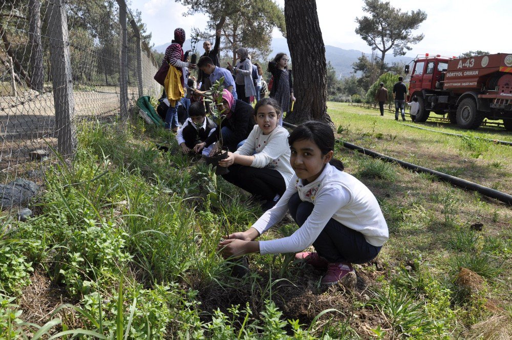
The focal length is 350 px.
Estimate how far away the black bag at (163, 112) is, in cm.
671.5
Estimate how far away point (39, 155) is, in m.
3.189
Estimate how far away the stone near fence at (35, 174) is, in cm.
251.6
